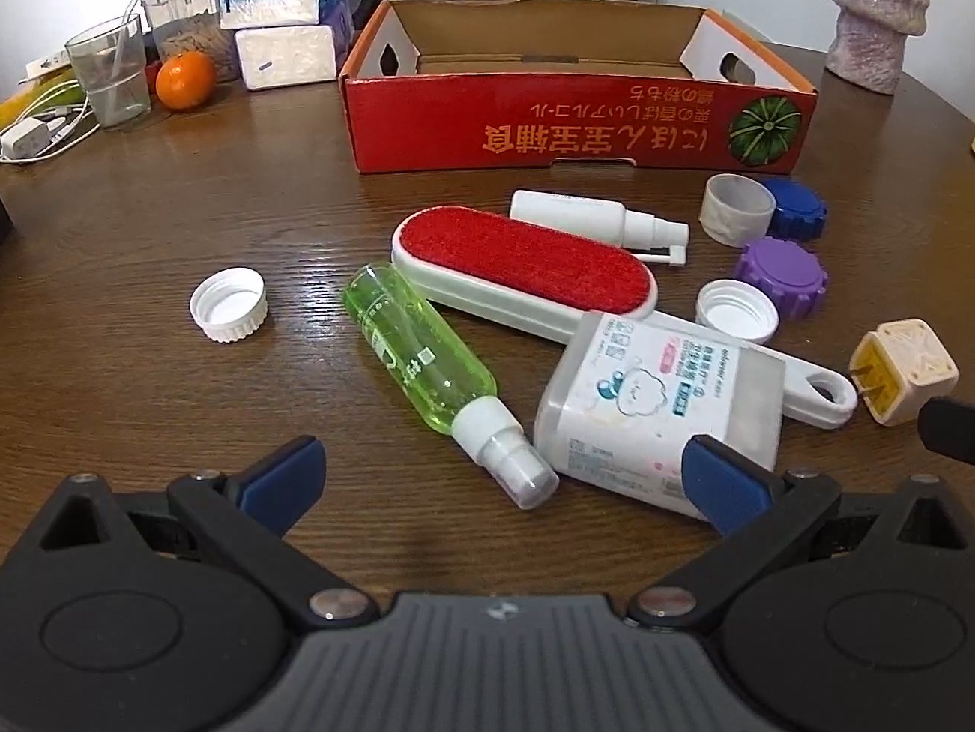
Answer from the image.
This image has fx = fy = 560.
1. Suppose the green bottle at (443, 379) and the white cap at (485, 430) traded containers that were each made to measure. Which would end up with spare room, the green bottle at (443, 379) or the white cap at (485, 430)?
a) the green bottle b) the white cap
b
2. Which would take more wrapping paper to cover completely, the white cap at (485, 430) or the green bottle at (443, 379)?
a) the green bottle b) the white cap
a
